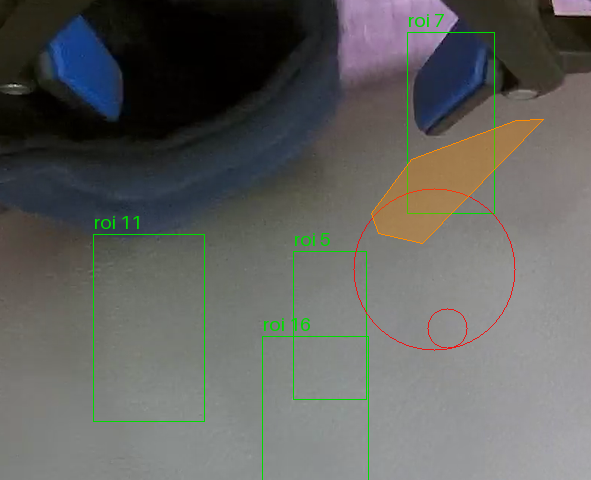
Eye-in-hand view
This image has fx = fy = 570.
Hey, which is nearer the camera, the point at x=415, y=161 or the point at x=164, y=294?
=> the point at x=164, y=294
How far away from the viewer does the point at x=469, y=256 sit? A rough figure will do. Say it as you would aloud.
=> eight inches
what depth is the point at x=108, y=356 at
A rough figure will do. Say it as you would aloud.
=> seven inches
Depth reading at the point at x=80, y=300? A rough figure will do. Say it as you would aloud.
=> eight inches
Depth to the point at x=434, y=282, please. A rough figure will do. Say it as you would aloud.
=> eight inches
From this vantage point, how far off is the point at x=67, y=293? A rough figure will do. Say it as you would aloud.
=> eight inches
